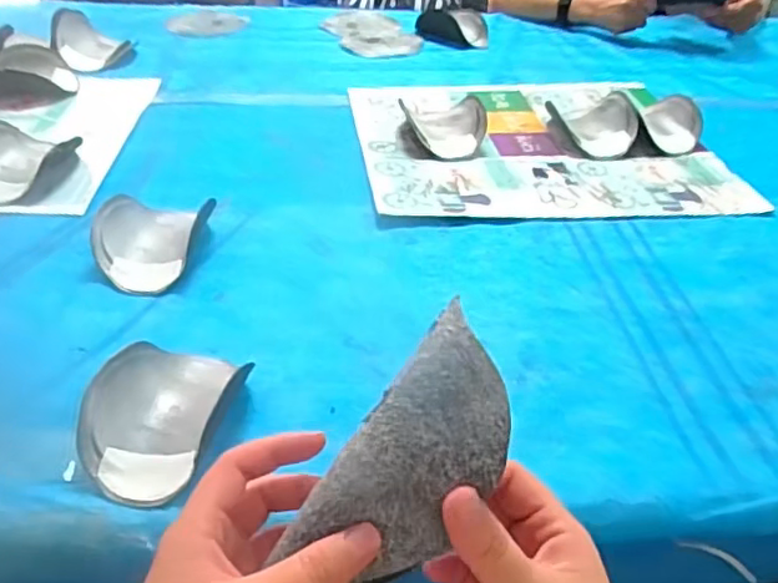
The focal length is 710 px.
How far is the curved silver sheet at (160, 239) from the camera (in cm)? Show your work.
Endpoints: (92, 221), (206, 221)
Physical size ≈ 11.1 cm
Apparent size = 206 - 92 = 114 px
Distance from the camera = focal length * physical size / apparent size = 710 * 11.1 / 114 = 69.1 cm
